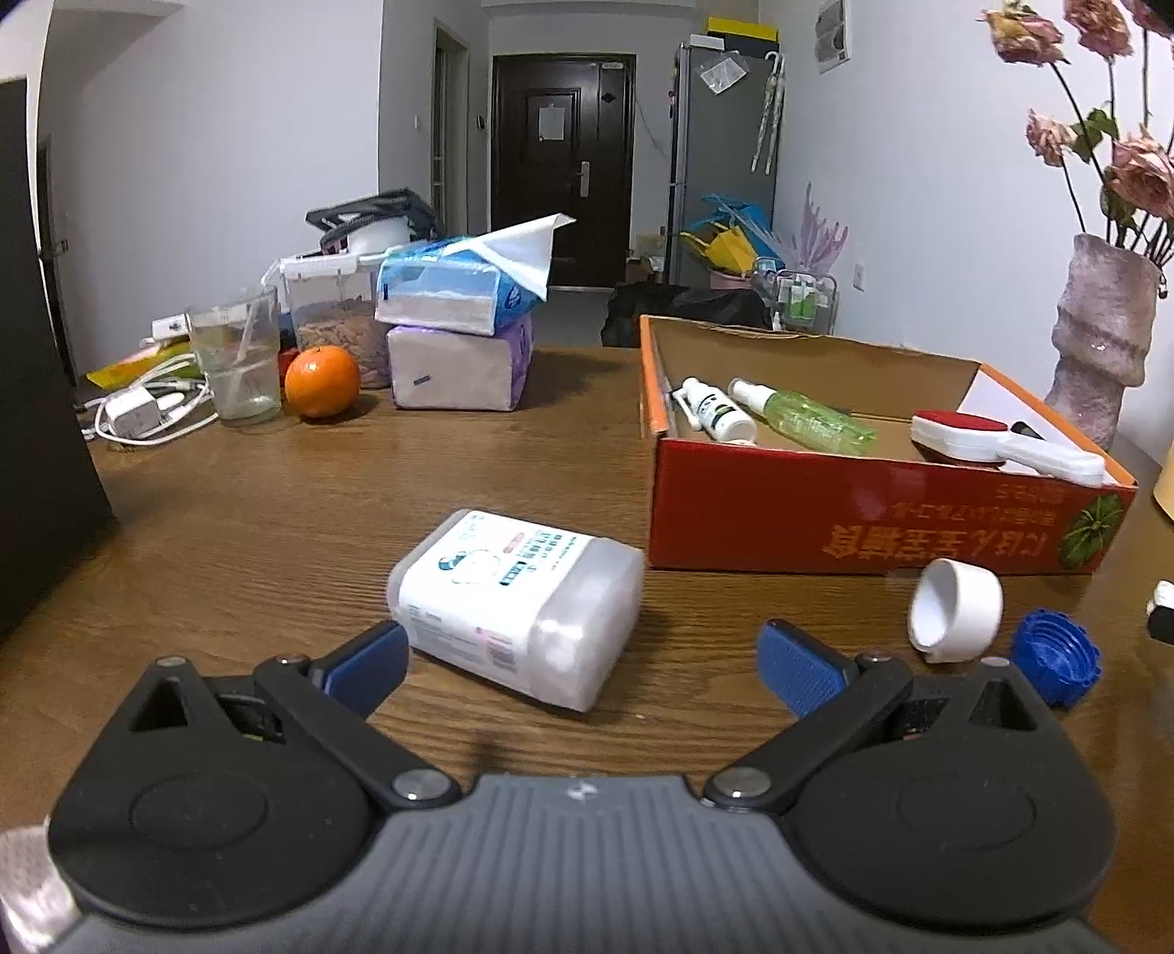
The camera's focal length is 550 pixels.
1. The white tape roll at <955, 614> vs the white plastic box at <532, 607>: which is smaller in real life?
white tape roll
2. Tell me: right or left, which way does the white tape roll have to move to be centred across the width of the photo?
left
3. relative to the white plastic box at <532, 607>, is the white tape roll left or right in the picture?
right
4. If the orange cardboard box at <776, 505> were picked up and set down at the white plastic box at <532, 607>, which way would it have moved across the image: left or right?
left
